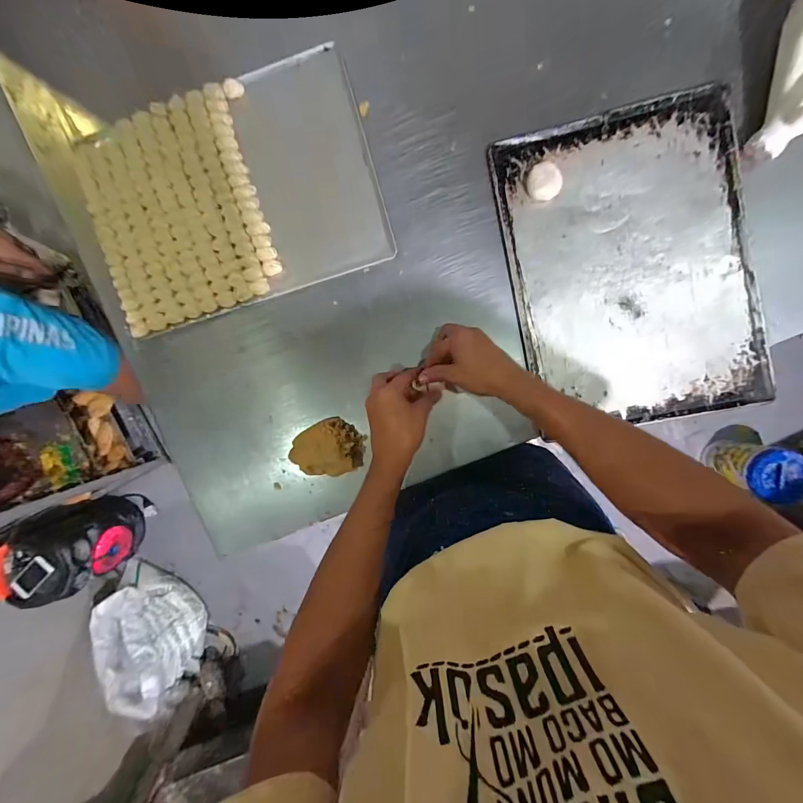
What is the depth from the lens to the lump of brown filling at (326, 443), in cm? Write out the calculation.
Edge pixels: (289, 449), (365, 449)
Actual size across the line of sight ≈ 12.3 cm
Apparent size = 365 - 289 = 76 px
Focal length ≈ 360 px
Distance = focal length × actual size / apparent size = 360 × 12.3 / 76 = 58.3 cm
